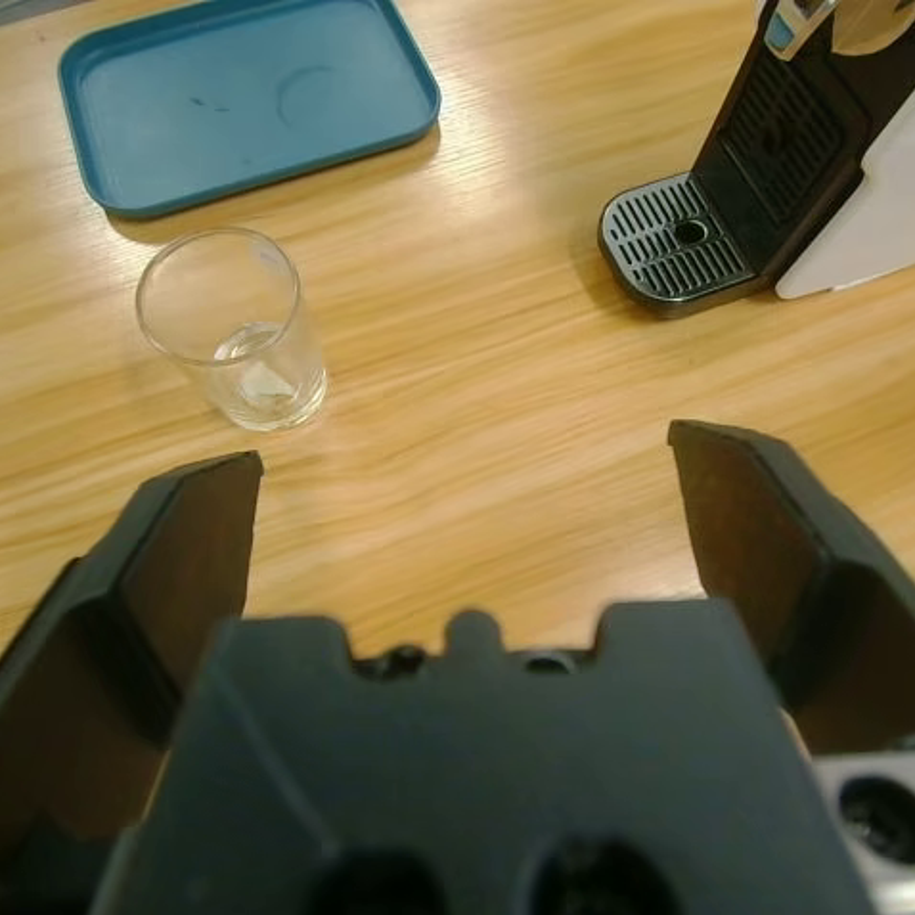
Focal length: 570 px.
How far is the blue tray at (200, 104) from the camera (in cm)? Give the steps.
True span ≈ 24.1 cm
Edges: (73, 139), (411, 41)
Span in the image = sqrt((411 - 73)^2 + (139 - 41)^2) = 352 px
Depth = focal length * true span / span in the image = 570 * 24.1 / 352 = 39.0 cm
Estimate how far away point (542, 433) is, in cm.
33.0
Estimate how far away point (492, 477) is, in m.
0.32
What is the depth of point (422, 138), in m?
0.39
